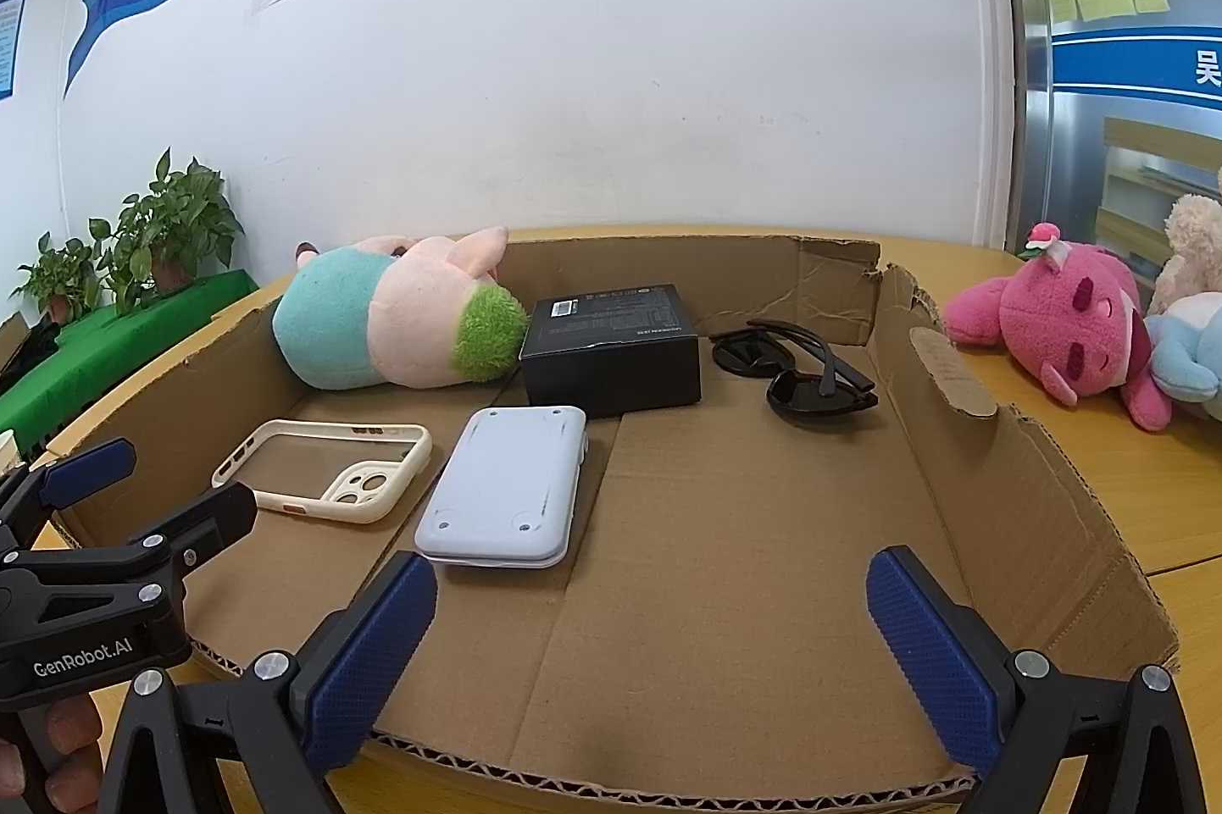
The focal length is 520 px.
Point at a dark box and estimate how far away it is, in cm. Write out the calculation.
Pixel: (608, 353)
Opposite edges: (521, 365), (696, 342)
Apparent size = sqrt((696 - 521)^2 + (365 - 342)^2) = 177 px
True size ≈ 9.7 cm
Depth = focal length * true size / apparent size = 520 * 9.7 / 177 = 28.5 cm
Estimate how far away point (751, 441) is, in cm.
27.6
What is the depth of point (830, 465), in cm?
25.5
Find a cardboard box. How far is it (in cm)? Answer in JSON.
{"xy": [697, 667], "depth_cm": 16.2}
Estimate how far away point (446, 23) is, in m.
0.715
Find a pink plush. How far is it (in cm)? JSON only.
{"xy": [1069, 315], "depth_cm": 28.1}
